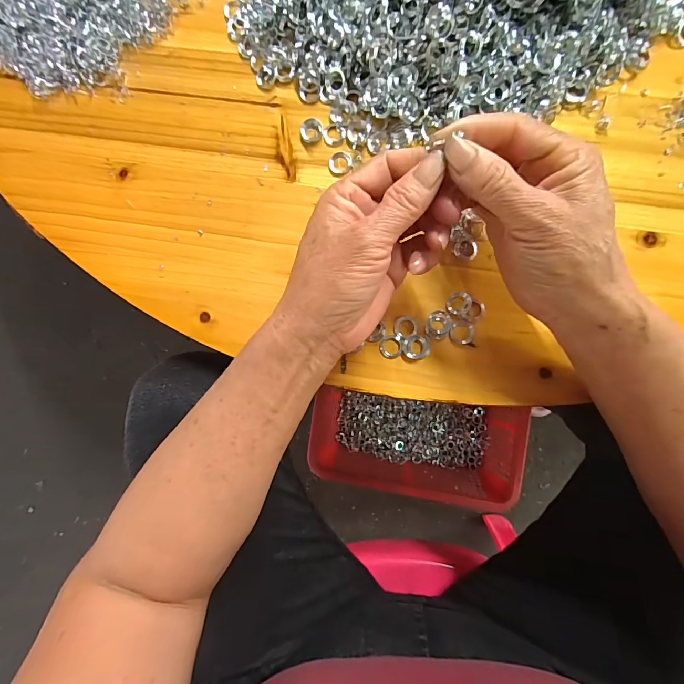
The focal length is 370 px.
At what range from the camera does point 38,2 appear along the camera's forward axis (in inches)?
11.32

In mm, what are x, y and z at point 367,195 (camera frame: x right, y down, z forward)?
(14, -83, 209)

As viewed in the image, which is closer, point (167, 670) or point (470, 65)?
point (167, 670)

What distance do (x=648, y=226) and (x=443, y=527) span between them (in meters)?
0.64

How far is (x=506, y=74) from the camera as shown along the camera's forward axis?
25.9cm

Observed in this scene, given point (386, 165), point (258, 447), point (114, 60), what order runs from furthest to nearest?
point (114, 60) > point (258, 447) > point (386, 165)

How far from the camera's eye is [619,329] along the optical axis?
0.633 feet

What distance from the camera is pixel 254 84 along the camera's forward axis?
0.29m

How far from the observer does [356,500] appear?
75.4 cm

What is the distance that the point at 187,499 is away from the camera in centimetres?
22.4

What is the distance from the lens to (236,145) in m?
0.29

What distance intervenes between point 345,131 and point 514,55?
0.405 ft

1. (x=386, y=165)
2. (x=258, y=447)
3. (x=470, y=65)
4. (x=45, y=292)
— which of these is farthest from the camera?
(x=45, y=292)

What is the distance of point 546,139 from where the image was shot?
0.602 feet

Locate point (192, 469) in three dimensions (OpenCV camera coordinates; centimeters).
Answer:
(-9.0, 7.6, 22.2)

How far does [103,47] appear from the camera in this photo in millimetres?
299

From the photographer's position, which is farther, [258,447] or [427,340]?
[427,340]

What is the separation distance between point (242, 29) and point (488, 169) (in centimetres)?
25.3

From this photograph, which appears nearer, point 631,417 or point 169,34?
point 631,417

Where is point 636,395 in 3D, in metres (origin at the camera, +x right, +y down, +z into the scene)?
(0.164, 0.030, 0.206)

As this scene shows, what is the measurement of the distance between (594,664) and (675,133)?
0.42m

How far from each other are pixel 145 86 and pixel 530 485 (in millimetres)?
827

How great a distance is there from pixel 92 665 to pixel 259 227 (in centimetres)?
28.5
